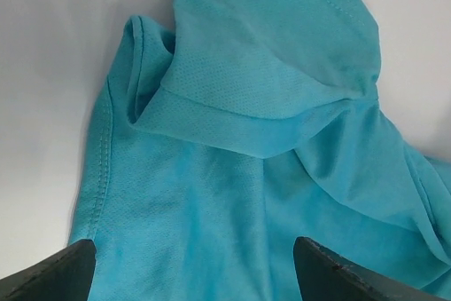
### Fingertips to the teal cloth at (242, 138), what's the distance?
About 72 mm

